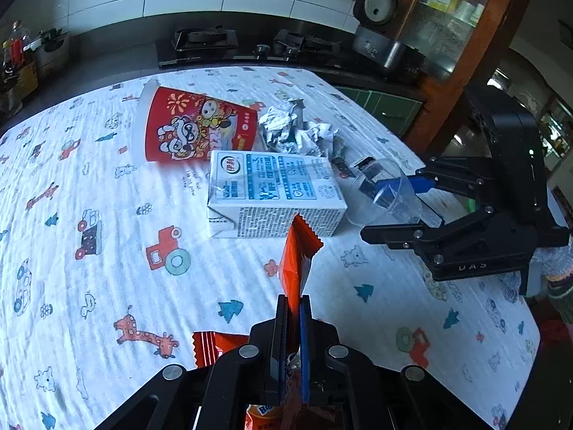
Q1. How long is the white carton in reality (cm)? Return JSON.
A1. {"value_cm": 10.3}

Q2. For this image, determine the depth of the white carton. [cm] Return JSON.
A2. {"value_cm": 17.6}

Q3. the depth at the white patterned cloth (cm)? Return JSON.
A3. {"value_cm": 19.2}

